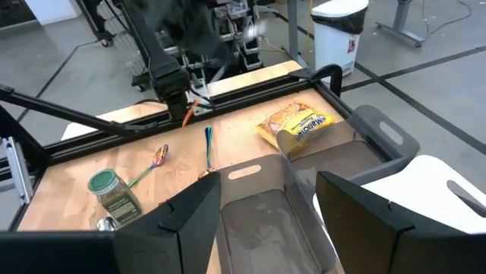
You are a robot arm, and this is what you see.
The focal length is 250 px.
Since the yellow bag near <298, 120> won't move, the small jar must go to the right in the image to meet it.
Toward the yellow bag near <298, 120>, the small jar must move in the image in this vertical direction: up.
